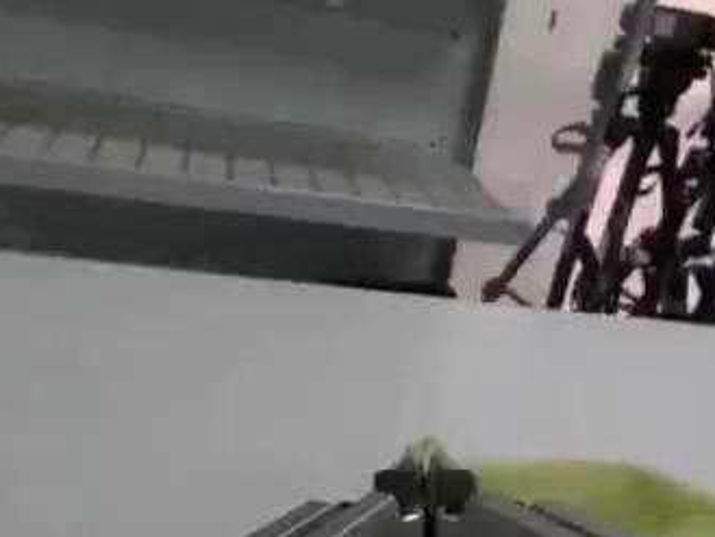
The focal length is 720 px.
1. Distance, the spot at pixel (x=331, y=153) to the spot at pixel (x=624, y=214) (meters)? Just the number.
0.489
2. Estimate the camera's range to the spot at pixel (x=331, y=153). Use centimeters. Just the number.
116.8
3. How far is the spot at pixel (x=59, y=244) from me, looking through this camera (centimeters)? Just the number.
123.5
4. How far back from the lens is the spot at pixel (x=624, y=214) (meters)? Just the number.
1.166
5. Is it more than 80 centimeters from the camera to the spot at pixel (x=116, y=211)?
Yes.
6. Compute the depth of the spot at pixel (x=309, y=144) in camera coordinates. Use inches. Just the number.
47.1
